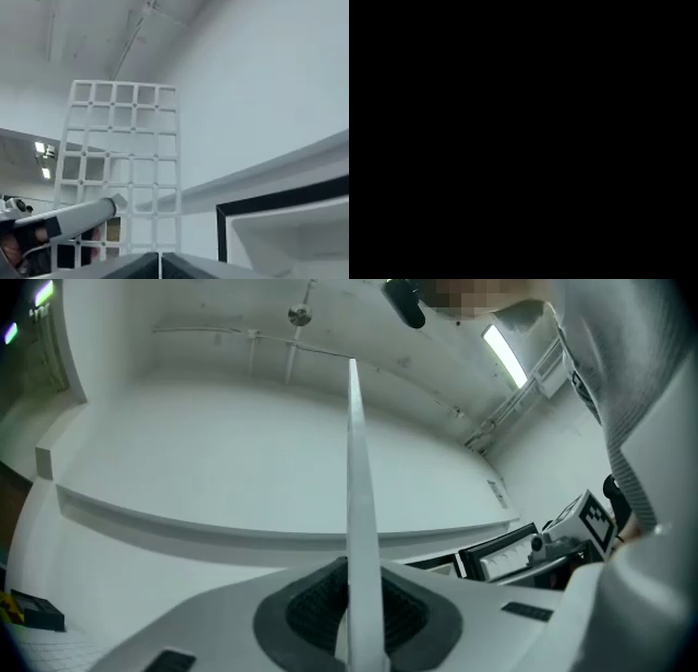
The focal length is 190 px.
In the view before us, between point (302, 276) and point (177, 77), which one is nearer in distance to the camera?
point (302, 276)

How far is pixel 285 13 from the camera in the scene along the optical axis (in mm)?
895

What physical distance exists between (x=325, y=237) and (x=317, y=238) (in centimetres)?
1.6

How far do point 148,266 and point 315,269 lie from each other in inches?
16.14

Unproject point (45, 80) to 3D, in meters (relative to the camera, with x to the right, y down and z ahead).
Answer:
(-1.645, -0.801, 2.138)

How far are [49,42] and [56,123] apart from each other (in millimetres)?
1076

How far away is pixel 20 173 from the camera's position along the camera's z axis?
3.860 metres

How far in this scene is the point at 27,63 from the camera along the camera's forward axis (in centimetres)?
207.4

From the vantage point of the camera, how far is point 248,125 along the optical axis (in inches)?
39.20

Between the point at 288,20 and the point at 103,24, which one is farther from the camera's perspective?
the point at 103,24

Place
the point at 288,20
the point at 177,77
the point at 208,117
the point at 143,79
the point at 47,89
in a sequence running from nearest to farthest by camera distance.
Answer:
1. the point at 288,20
2. the point at 208,117
3. the point at 177,77
4. the point at 47,89
5. the point at 143,79

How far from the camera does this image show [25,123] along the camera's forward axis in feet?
5.989

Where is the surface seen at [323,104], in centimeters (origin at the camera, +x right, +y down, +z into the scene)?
(59.4, -15.1, 67.5)

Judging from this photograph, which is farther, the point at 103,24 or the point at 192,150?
the point at 103,24

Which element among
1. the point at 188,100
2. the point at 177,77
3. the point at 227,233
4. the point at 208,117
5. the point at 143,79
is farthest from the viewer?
the point at 143,79

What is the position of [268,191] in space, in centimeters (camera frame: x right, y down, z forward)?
(48.1, 25.2, 90.8)

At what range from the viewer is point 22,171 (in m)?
3.888

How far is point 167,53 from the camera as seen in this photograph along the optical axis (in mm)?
2199

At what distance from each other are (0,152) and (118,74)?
11.843 ft

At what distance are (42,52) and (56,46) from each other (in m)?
0.351

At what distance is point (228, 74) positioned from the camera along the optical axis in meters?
1.214

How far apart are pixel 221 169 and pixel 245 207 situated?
839mm

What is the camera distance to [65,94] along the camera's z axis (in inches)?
88.12
